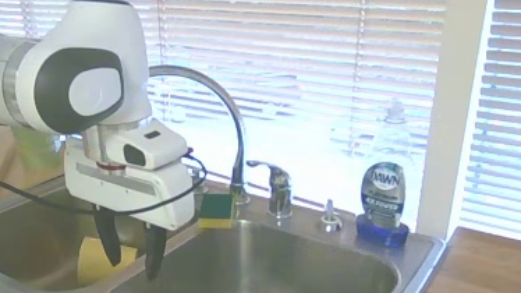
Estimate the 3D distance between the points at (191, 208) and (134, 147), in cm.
10.2
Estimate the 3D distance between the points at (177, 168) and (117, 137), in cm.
7.6
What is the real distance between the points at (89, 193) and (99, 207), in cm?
2.4
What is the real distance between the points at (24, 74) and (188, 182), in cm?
21.6
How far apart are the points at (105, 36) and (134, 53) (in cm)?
4.1
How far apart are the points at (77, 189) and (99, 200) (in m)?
0.04
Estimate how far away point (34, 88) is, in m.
0.51
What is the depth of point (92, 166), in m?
0.70
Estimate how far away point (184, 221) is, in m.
0.65
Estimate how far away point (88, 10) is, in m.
0.56
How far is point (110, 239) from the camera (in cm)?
75.6
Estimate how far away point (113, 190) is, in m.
0.69
